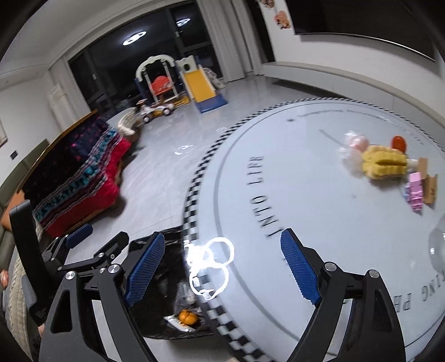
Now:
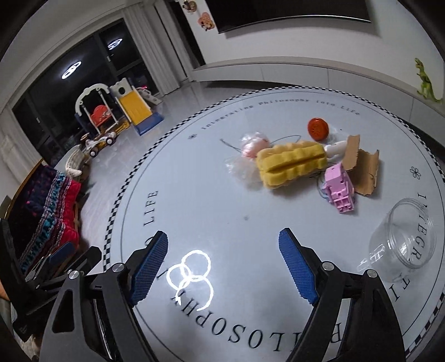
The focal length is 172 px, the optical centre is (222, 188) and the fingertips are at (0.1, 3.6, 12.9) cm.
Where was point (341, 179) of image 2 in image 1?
[420, 183]
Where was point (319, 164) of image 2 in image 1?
[403, 170]
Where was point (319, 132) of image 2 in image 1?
[400, 147]
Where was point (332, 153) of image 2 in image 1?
[409, 166]
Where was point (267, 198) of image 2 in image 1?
[367, 185]
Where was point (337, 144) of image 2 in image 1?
[412, 161]
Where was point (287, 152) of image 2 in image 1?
[388, 153]
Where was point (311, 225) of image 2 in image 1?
[396, 214]
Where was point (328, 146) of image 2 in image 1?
[407, 160]
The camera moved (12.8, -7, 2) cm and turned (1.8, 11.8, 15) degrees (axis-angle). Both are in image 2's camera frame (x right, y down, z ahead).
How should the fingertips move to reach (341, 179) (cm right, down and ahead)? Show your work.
Match in image 1: (420, 183)
Lens distortion: too large to triangulate
Estimated depth ≈ 17.1 cm
Right of the camera ≈ 14.4 cm
Down from the camera ≈ -1.0 cm
Offset = (right, down, depth) - fingertips = (14.4, -1.0, 17.1) - (0.1, 3.6, 12.9) = (14.3, -4.6, 4.2) cm
Between the fingers? no
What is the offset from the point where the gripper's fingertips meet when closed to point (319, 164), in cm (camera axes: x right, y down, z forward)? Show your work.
Match in image 1: (403, 170)
Lens distortion: too large to triangulate
Estimated depth ≈ 22.0 cm
Right of the camera ≈ 14.1 cm
Down from the camera ≈ -3.5 cm
Offset = (right, down, depth) - fingertips = (14.1, -3.5, 22.0) - (0.1, 3.6, 12.9) = (14.0, -7.1, 9.1) cm
Between the fingers? no
